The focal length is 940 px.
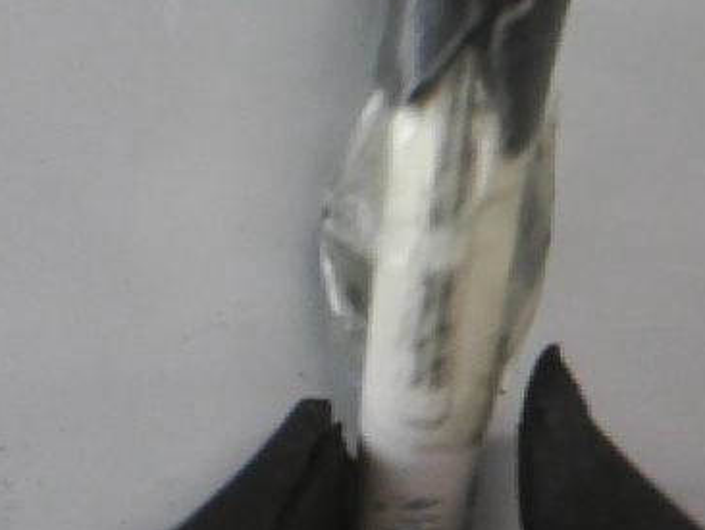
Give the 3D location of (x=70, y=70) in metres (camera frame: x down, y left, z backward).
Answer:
(-0.025, 0.035, -0.123)

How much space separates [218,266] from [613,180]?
55 millimetres

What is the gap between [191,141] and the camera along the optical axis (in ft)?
0.411

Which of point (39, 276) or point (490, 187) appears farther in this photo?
point (39, 276)

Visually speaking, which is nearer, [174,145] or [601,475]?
[601,475]

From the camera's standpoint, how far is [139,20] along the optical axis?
0.122m

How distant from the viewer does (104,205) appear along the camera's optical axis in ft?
0.419

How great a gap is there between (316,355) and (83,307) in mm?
32

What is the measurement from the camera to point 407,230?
10.3 cm

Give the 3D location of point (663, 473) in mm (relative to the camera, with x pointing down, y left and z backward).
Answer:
(31, -46, -138)

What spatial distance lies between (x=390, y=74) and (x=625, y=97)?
0.040m

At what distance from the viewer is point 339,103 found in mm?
124

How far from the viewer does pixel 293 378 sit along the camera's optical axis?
0.134 metres

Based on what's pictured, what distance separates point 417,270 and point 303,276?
3.0cm

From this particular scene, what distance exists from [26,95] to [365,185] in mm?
47

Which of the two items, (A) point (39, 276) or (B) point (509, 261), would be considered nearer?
(B) point (509, 261)

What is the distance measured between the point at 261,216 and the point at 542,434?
0.047 meters

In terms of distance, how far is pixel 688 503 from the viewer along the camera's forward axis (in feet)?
0.457

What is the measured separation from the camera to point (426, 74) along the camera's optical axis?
0.097 m

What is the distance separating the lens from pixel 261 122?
0.409ft

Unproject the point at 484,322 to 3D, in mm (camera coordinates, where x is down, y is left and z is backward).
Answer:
(7, -15, -105)
